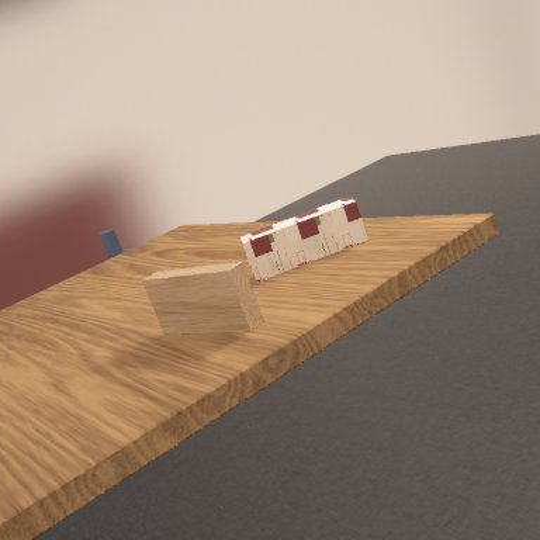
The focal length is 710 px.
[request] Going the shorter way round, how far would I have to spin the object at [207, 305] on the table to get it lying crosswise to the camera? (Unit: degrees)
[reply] 38
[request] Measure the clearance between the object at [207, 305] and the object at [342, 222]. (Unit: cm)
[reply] 12
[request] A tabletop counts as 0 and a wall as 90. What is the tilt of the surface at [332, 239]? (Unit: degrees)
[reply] 90
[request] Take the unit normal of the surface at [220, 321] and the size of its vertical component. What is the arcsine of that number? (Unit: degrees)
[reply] 0
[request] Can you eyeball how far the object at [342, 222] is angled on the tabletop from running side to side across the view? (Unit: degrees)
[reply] 8
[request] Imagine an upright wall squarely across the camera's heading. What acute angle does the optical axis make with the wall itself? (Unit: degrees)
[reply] 75
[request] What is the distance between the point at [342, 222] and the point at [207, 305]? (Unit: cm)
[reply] 25
